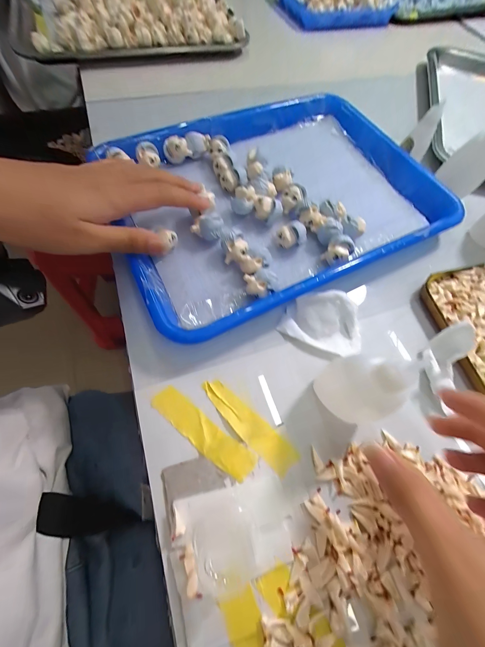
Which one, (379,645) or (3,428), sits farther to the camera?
(3,428)

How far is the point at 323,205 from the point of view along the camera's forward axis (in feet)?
0.797

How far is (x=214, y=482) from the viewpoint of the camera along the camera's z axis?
0.164 m

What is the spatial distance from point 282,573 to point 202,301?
189mm

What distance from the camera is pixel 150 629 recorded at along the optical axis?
9.80 inches

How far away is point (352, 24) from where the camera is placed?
48.4cm

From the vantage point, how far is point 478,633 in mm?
78

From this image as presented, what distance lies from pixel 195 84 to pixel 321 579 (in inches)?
26.62

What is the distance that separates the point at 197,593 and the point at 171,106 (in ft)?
1.888

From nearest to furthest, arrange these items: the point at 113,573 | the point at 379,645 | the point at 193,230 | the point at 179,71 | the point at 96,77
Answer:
the point at 379,645
the point at 193,230
the point at 113,573
the point at 96,77
the point at 179,71

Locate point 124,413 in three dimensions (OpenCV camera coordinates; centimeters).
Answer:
(-14.2, 10.9, 29.8)

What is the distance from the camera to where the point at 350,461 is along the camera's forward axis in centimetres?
17.4

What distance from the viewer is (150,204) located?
19.6cm

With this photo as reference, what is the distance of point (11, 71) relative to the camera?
0.637 meters

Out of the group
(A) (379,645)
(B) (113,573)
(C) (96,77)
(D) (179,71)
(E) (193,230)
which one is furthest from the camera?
(D) (179,71)

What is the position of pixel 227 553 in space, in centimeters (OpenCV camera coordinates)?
(-0.9, 13.4, 14.4)

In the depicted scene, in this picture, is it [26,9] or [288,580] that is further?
[26,9]

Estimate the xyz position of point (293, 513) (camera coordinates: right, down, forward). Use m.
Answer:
(0.033, 0.122, 0.159)

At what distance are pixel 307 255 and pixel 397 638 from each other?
26.6 cm

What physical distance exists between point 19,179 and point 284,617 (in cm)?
30.1

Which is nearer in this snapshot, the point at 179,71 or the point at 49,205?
the point at 49,205

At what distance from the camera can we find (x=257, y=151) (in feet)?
0.913

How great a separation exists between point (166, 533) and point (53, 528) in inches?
6.20
